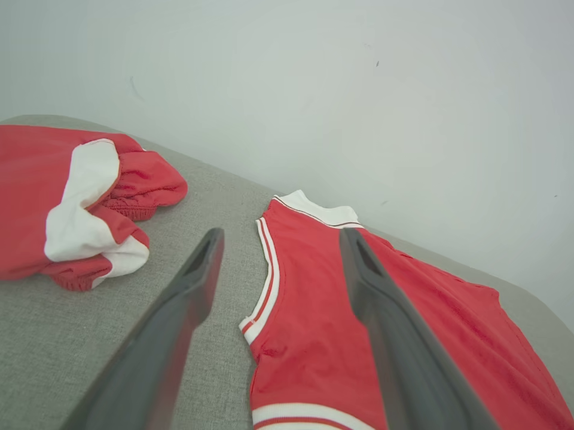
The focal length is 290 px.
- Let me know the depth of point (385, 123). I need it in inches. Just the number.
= 22.9
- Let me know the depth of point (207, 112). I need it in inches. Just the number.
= 22.1
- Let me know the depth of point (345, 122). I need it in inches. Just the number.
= 22.8
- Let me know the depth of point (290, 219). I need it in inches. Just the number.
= 15.0
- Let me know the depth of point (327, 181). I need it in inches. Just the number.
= 25.5
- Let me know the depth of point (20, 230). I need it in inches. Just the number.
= 7.0
